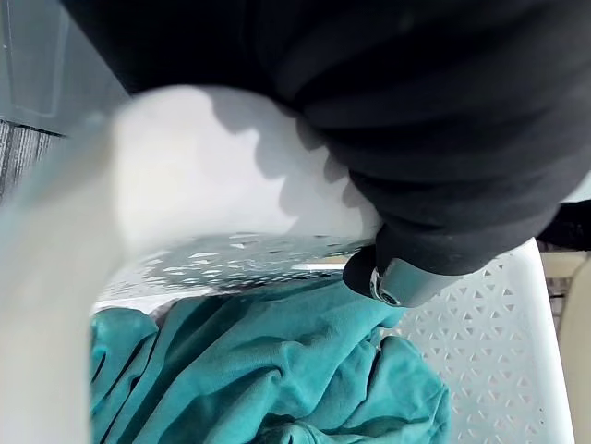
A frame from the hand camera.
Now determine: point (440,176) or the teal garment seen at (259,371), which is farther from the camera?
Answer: the teal garment seen at (259,371)
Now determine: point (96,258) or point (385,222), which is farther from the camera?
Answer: point (385,222)
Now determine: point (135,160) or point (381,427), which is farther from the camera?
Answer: point (381,427)
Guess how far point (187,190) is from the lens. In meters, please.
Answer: about 0.054 m
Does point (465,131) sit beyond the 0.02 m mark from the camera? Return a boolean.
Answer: true
